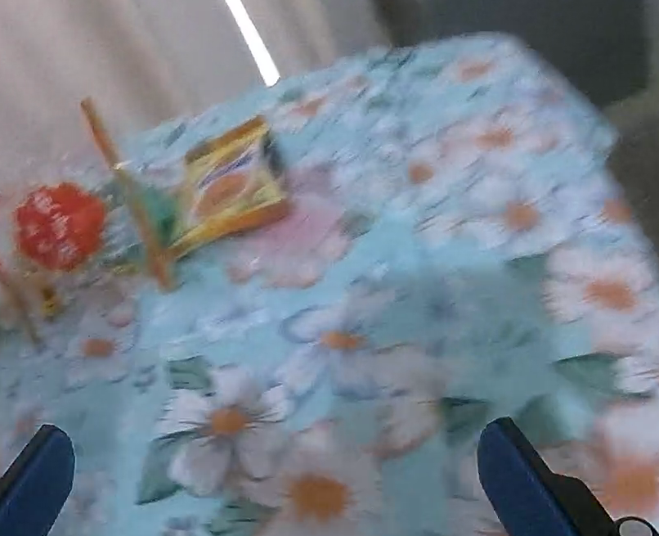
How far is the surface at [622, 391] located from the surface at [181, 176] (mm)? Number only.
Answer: 371
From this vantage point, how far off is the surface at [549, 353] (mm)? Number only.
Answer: 207
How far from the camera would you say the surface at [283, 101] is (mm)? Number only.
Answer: 449
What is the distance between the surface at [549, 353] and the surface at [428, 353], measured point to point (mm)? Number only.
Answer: 56
